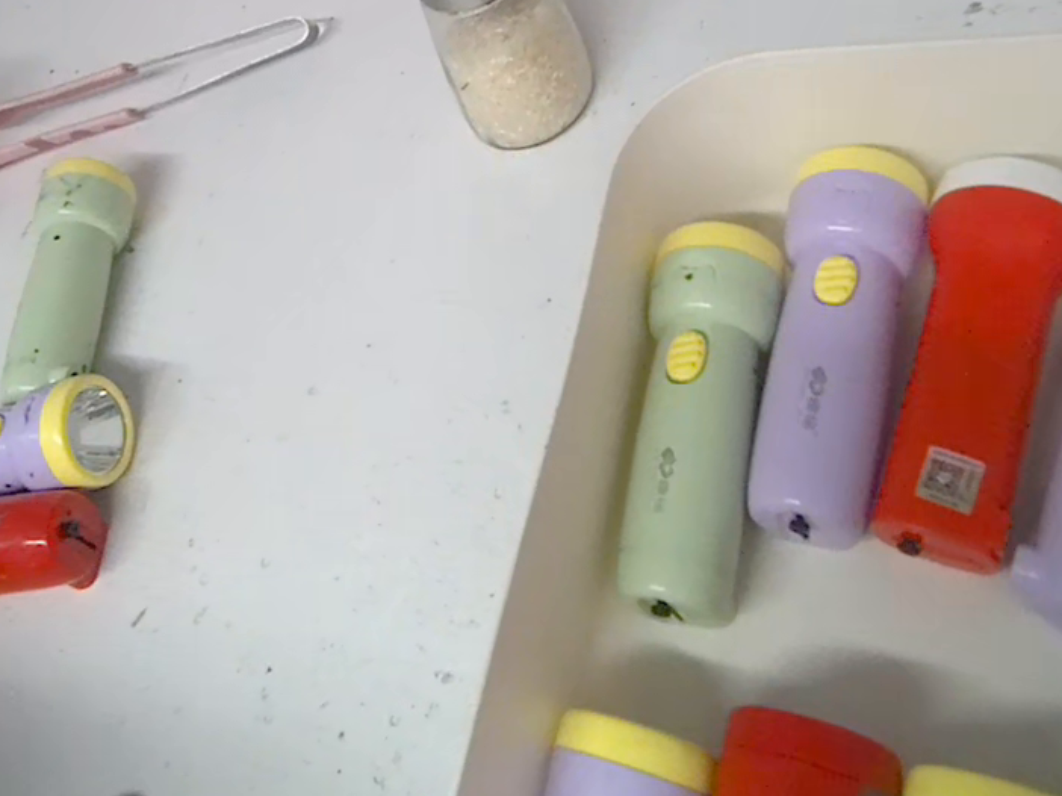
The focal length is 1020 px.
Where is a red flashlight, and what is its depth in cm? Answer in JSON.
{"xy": [1006, 215], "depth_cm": 31.4}
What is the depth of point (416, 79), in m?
0.519
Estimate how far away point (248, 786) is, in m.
0.352
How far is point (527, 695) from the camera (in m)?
0.279
